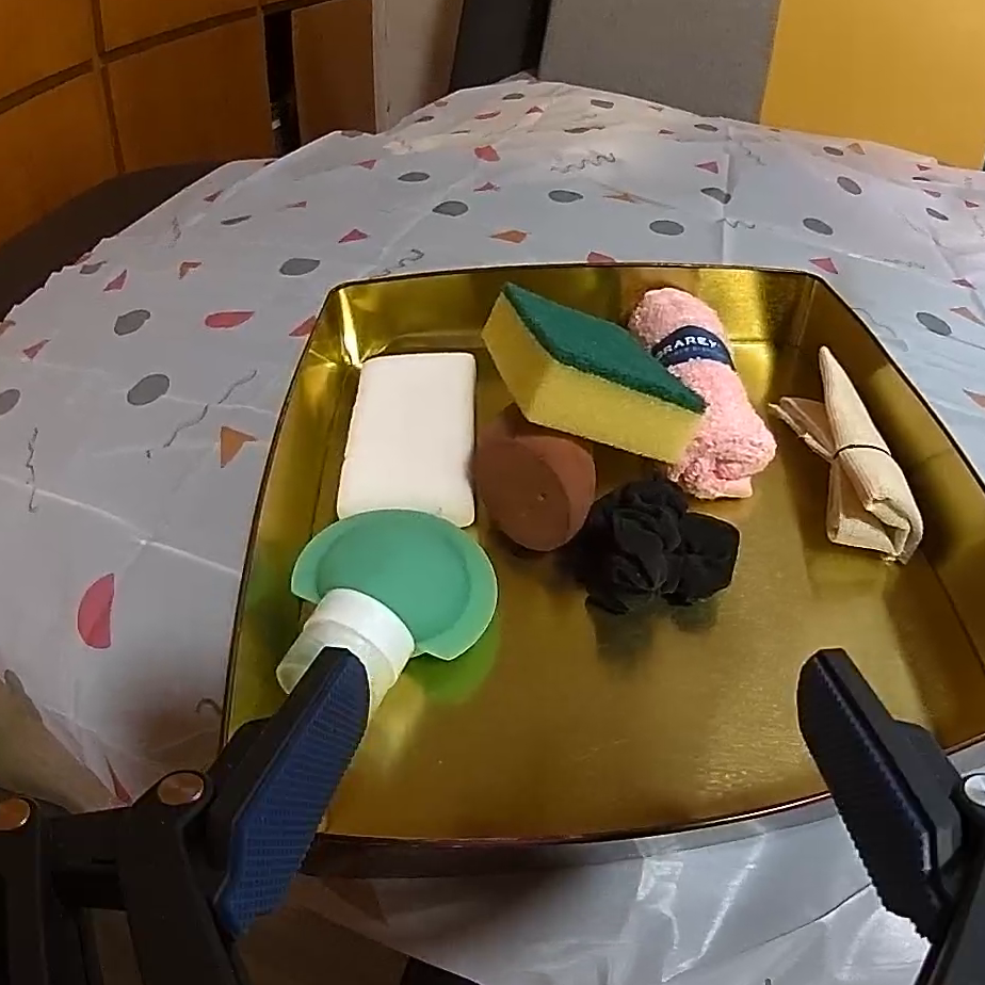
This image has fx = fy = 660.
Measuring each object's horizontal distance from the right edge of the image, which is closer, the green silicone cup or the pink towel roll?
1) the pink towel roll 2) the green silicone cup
1) the pink towel roll
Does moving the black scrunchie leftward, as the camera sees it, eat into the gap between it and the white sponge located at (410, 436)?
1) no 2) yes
2) yes
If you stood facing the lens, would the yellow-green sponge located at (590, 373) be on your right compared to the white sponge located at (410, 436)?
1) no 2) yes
1) no
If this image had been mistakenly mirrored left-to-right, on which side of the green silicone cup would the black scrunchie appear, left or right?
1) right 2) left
2) left
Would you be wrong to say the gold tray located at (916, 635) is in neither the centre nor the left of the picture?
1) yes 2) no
2) no
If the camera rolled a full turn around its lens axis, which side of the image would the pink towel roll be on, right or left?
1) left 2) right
2) right
